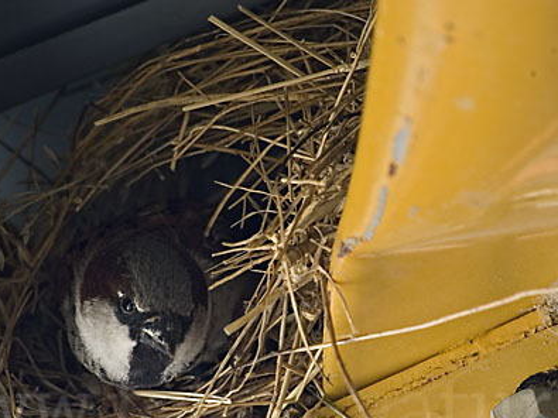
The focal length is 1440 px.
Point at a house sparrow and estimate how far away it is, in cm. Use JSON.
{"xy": [144, 307], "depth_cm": 36.8}
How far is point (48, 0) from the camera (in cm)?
31.4
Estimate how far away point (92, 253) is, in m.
0.373
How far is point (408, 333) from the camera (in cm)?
27.2
